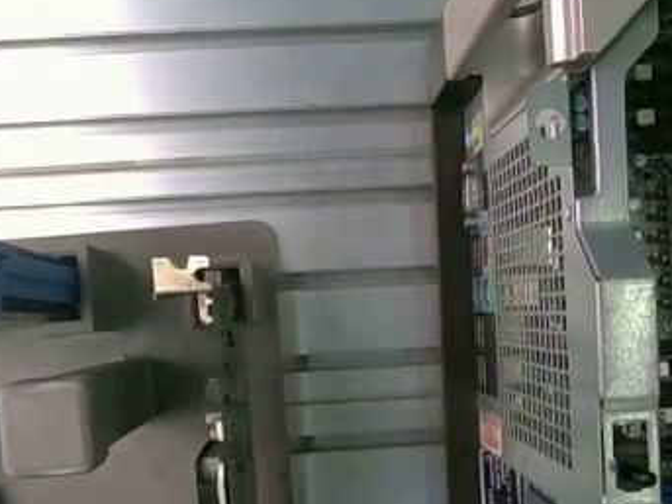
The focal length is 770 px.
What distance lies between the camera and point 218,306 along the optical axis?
0.300 meters

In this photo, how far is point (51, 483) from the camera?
0.360 meters

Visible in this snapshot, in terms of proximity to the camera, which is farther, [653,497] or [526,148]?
[526,148]

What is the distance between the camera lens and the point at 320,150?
0.384 meters

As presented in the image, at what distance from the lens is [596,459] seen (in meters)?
0.214

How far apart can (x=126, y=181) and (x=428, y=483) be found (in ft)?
0.685

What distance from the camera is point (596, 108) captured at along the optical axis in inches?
9.18

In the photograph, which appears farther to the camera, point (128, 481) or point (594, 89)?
point (128, 481)

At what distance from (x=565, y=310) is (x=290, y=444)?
0.177m

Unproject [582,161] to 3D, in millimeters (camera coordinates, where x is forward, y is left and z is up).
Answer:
(234, -73, 26)

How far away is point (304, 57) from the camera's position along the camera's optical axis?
38.7cm

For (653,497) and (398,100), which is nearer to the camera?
(653,497)

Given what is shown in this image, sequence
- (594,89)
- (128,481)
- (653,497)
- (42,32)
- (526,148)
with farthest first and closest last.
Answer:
1. (42,32)
2. (128,481)
3. (526,148)
4. (594,89)
5. (653,497)

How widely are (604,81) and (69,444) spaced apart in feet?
0.630

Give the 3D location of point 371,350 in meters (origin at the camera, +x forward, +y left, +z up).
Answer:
(0.376, -0.017, -0.048)

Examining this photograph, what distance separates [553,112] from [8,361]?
27.3 centimetres

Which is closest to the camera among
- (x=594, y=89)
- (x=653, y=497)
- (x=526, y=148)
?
(x=653, y=497)

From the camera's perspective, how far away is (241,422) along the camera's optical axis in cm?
32.0

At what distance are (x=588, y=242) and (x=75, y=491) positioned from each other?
0.268 metres

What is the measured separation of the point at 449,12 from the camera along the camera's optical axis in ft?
1.062

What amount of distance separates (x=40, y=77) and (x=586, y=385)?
0.298 meters

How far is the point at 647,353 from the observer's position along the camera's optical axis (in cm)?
21.2

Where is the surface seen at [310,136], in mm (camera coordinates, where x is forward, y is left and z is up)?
(384, 12, 55)
